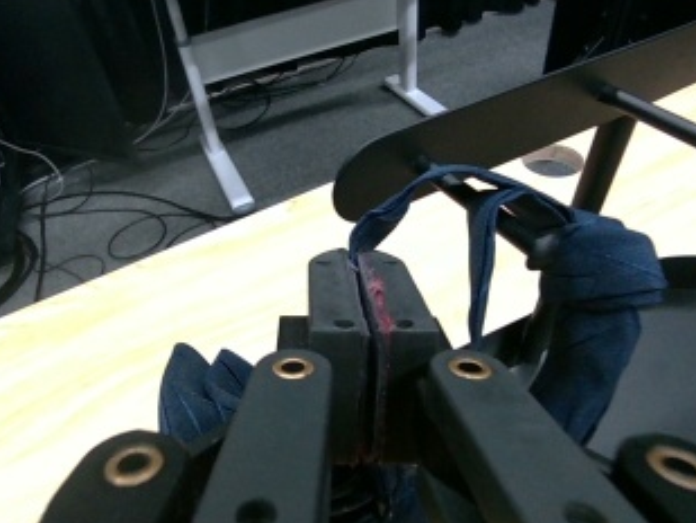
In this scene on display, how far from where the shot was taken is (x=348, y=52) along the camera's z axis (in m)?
2.02

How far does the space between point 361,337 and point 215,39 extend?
1.54 meters

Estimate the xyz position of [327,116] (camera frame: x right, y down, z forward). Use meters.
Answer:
(-0.077, -0.518, 1.747)

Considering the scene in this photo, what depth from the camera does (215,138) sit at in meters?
1.53

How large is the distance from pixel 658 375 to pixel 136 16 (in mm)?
1731

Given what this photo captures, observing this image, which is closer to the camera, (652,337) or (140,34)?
(652,337)

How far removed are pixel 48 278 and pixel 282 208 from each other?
3.742 feet

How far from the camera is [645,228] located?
37.1 centimetres

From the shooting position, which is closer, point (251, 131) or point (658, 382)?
point (658, 382)

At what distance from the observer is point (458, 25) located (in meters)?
2.14

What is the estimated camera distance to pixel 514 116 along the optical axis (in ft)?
0.44

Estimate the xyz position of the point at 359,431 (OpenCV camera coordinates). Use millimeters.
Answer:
(2, 29, 82)

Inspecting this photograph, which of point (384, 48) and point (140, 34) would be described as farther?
point (384, 48)

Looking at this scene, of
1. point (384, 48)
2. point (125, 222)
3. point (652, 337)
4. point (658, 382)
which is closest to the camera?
point (658, 382)

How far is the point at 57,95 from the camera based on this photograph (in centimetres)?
133.1

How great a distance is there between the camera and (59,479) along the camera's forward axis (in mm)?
263

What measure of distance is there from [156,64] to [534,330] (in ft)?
5.66

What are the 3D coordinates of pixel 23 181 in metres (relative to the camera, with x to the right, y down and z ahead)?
(-1.079, -0.267, 1.528)

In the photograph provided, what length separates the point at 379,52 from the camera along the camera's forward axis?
206.5cm

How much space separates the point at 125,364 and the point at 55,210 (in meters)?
1.41

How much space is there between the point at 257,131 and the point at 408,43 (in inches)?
23.26

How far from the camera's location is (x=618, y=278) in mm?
92

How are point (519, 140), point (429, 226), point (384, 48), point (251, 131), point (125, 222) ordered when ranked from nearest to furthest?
1. point (519, 140)
2. point (429, 226)
3. point (125, 222)
4. point (251, 131)
5. point (384, 48)
